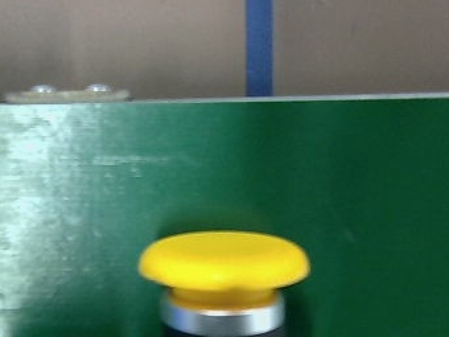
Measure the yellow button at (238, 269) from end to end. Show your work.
Real size ≈ 4.4 cm
Opposite edges: (139, 269), (309, 269)
Size in the image = 309 - 139 = 170 px
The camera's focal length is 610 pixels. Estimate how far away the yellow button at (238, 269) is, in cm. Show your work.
Distance from the camera = focal length · real size / size in the image = 610 · 4.4 / 170 = 15.8 cm
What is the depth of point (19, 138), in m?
0.162
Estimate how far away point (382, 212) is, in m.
0.166
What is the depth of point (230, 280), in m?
0.147
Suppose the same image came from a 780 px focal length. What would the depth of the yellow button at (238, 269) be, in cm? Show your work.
Distance from the camera = focal length · real size / size in the image = 780 · 4.4 / 170 = 20.2 cm
